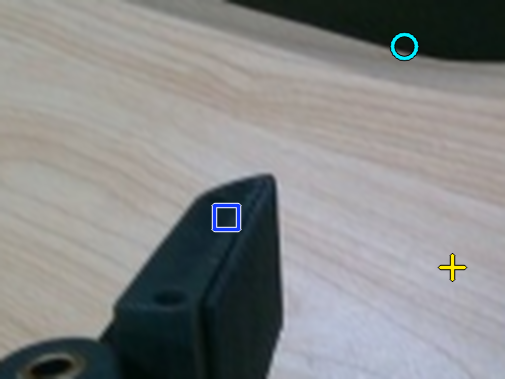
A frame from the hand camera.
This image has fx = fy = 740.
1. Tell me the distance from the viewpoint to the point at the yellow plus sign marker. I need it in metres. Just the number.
0.163
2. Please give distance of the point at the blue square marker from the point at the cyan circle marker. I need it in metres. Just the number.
0.145
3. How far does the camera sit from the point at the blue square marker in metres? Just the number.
0.093
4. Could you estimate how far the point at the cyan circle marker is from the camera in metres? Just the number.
0.222
